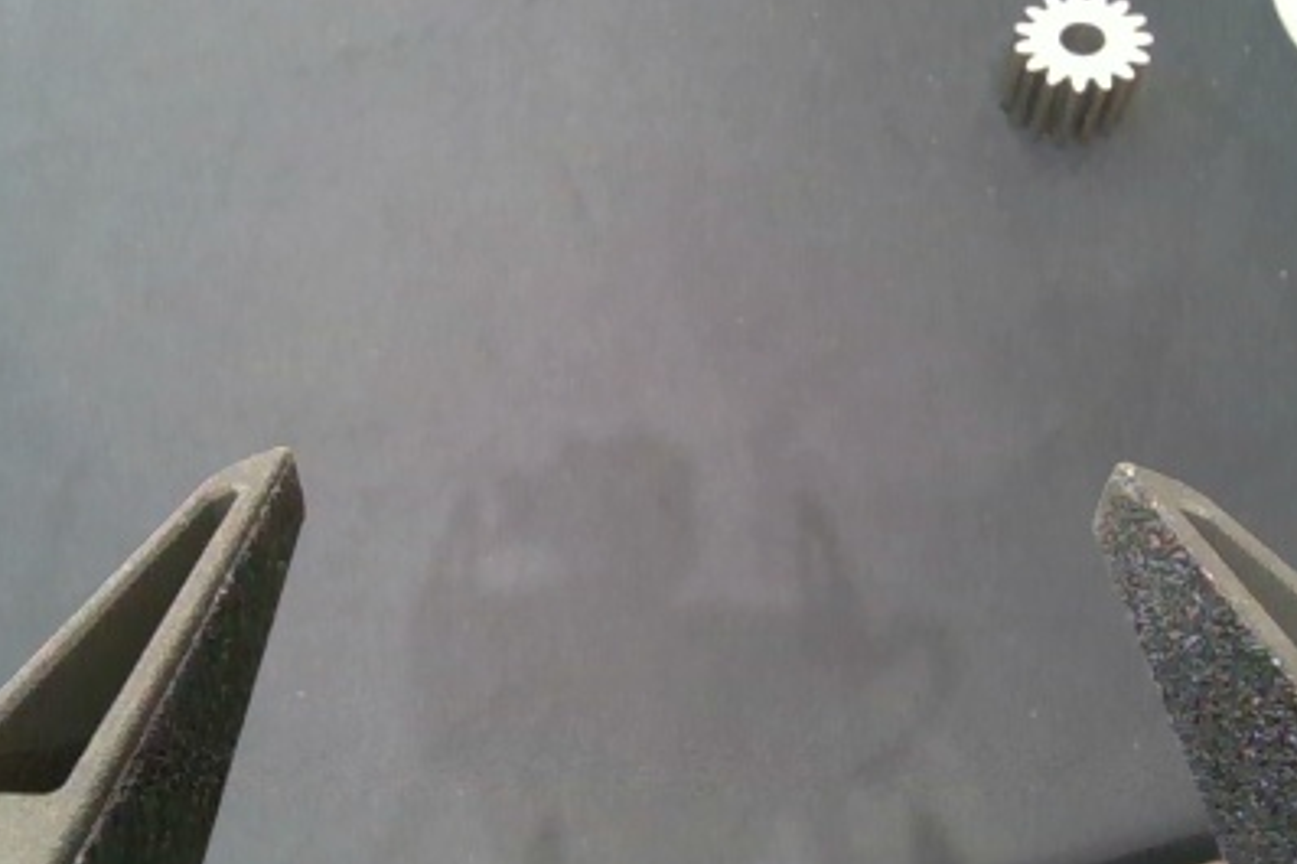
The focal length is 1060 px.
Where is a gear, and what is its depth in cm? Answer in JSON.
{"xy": [1080, 47], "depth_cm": 34.8}
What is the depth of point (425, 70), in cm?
39.7
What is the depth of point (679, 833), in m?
0.291
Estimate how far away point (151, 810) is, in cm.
8.3
